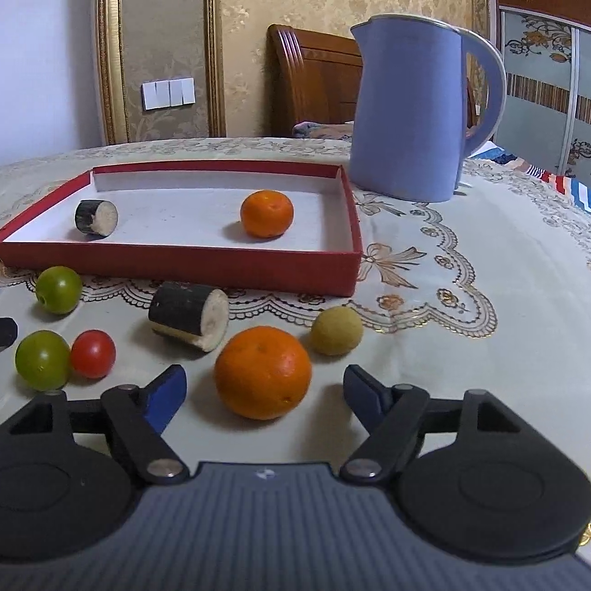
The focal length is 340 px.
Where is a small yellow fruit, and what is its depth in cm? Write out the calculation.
Location: (338, 329)
Edges: (311, 330), (363, 330)
Size in the image = 363 - 311 = 52 px
Physical size: about 2.8 cm
Depth = focal length * physical size / size in the image = 340 * 2.8 / 52 = 18.3 cm
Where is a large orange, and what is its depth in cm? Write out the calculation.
Location: (262, 372)
Edges: (219, 354), (306, 392)
Size in the image = sqrt((306 - 219)^2 + (392 - 354)^2) = 95 px
Physical size: about 4.1 cm
Depth = focal length * physical size / size in the image = 340 * 4.1 / 95 = 14.7 cm
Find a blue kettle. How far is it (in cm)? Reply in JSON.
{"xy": [411, 144], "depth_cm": 34.7}
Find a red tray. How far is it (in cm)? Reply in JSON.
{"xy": [178, 226], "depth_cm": 30.9}
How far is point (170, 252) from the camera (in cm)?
21.7
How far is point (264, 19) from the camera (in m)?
1.00
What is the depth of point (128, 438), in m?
0.07
